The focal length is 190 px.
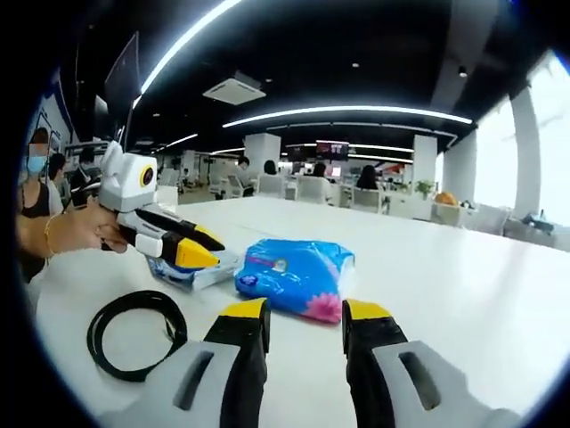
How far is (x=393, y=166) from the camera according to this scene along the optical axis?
15.491ft

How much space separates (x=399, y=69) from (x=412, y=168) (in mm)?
2956

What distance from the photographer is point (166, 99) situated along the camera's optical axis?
2.852 m

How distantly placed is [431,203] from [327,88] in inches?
114.32

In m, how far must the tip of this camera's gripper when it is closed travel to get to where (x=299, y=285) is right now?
0.075

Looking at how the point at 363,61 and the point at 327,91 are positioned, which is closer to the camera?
the point at 363,61

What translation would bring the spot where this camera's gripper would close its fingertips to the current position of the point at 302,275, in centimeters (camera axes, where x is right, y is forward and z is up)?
(-1.1, 7.9, -1.0)

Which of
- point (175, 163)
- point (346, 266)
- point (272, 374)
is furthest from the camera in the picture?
point (175, 163)

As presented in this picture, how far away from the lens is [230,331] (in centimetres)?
7.2

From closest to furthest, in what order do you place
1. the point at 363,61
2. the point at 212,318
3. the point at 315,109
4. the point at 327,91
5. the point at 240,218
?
the point at 212,318, the point at 240,218, the point at 363,61, the point at 327,91, the point at 315,109

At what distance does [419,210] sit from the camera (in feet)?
8.450

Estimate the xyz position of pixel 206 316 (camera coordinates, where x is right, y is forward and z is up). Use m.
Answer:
(-0.107, 0.170, -0.110)

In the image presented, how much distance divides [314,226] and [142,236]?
47.8 cm

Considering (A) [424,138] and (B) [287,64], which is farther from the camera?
(A) [424,138]

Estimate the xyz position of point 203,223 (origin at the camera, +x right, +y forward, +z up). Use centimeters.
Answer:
(-30.1, 52.1, -1.9)

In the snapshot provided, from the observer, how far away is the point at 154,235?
0.488ft

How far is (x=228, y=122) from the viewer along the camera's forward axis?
445.7 centimetres

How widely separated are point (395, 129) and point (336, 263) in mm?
5517

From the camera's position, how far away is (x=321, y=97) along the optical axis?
11.567ft

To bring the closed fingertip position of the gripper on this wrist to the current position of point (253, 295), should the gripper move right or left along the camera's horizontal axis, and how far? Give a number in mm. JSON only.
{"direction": "left", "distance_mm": 71}

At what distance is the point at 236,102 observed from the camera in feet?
11.104

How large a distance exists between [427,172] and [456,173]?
0.864 metres

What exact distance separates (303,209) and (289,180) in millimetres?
2882

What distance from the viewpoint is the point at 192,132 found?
14.554ft

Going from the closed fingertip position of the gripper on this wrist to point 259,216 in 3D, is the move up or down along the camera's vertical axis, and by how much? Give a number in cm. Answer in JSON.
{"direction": "up", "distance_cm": 5.8}

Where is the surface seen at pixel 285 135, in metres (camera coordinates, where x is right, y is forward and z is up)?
(-0.496, 5.156, 2.388)

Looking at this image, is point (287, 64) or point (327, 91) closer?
point (287, 64)
